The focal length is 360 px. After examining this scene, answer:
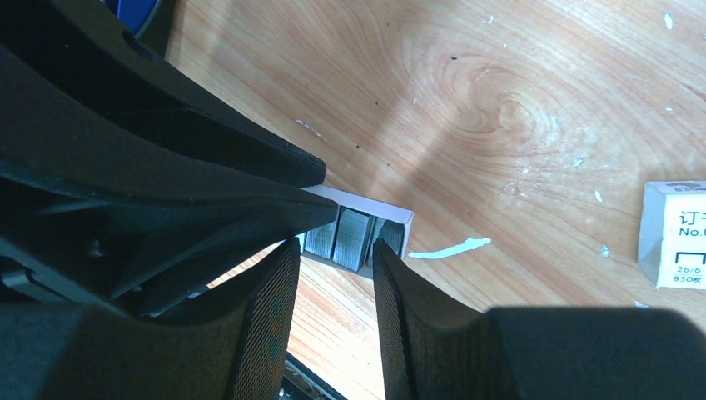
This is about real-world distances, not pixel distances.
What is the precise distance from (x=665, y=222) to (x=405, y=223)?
3.14 inches

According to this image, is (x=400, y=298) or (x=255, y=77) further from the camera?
(x=255, y=77)

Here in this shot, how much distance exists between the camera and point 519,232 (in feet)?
0.446

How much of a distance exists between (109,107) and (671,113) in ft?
0.531

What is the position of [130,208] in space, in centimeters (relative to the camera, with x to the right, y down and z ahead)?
(-5.4, 0.3, 8.8)

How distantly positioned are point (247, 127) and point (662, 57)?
129mm

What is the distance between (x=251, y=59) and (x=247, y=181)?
2.89 inches

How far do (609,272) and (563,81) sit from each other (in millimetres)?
71

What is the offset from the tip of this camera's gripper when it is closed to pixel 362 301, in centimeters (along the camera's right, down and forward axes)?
(1.2, 3.0, 2.3)

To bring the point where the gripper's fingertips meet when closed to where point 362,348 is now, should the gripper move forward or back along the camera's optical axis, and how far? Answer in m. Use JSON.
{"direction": "forward", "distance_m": 0.033}

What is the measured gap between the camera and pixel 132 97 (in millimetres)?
92

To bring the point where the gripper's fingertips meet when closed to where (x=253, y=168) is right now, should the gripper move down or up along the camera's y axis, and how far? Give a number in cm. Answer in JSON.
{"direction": "up", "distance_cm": 3.0}

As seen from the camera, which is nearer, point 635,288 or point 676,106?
point 676,106

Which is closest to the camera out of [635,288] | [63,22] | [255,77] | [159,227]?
[63,22]

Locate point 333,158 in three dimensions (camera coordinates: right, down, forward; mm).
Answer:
(-7, -17, 154)

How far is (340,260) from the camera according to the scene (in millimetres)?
156

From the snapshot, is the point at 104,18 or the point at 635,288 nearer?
the point at 104,18

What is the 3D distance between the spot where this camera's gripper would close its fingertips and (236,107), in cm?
7.7

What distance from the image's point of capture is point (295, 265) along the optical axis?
0.135 m

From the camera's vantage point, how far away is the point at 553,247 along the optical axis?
0.134 metres

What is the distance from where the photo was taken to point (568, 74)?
115 millimetres

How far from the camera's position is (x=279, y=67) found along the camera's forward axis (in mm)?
149

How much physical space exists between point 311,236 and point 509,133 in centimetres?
8.9

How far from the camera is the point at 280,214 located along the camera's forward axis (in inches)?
4.66

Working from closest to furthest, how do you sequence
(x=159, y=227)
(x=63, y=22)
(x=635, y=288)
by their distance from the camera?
(x=63, y=22) < (x=159, y=227) < (x=635, y=288)

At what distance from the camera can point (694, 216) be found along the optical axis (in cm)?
10.1

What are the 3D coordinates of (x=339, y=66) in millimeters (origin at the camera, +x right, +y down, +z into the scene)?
(-4, -52, 140)
